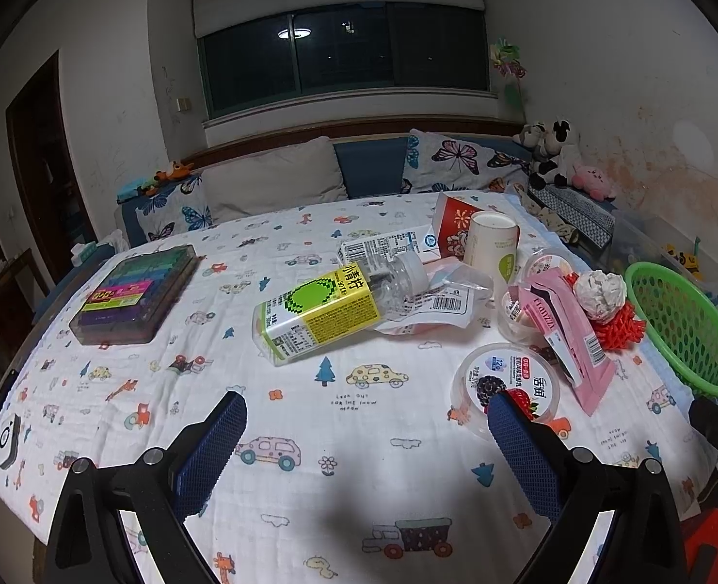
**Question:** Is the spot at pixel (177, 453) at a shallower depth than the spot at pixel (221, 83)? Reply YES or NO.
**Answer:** YES

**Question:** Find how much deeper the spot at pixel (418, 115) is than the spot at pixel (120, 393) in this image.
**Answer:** Something like 54.9 inches.

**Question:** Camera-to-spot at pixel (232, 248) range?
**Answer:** Looks like 19.7 inches.

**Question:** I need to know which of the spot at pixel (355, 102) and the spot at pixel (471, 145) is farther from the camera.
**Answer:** I'd go with the spot at pixel (355, 102).

